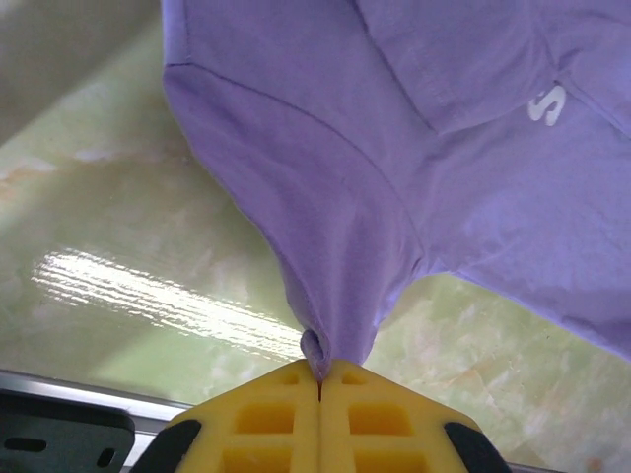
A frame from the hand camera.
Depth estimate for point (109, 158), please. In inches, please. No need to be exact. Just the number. 6
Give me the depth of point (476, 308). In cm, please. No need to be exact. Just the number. 29
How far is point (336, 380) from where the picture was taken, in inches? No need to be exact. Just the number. 3
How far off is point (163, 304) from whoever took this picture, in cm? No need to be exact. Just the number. 19
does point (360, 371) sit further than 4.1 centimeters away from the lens Yes
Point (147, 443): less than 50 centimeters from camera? Yes
